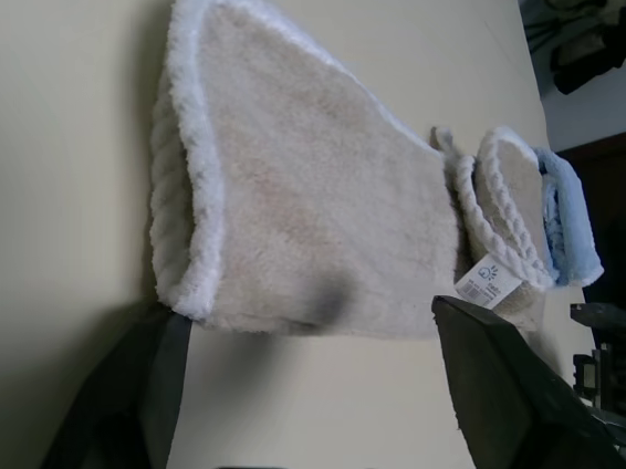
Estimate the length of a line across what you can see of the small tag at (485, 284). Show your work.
True size ≈ 2.7 cm
Endpoints: (470, 269), (501, 300)
Apparent size = √((501 − 470)² + (300 − 269)²) = 44 px
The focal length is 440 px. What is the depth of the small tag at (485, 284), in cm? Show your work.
Distance from the camera = focal length × true size / apparent size = 440 × 2.7 / 44 = 27.0 cm
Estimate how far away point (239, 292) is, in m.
0.132
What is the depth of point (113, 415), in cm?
7.3
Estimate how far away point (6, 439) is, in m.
0.090
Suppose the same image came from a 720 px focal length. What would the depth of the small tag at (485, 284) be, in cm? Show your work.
Distance from the camera = focal length × true size / apparent size = 720 × 2.7 / 44 = 44.2 cm
